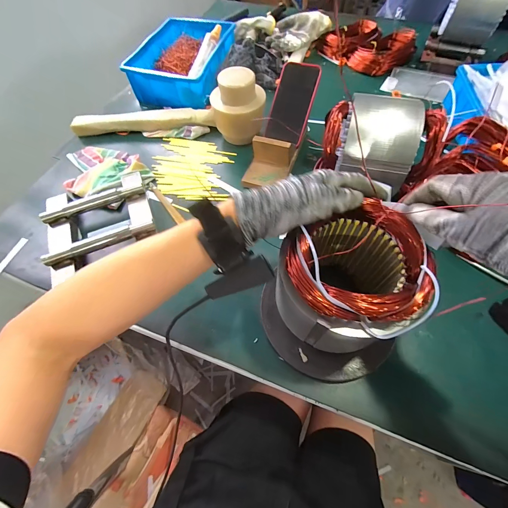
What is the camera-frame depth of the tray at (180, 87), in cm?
70.7
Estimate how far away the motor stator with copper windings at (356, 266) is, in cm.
31.0
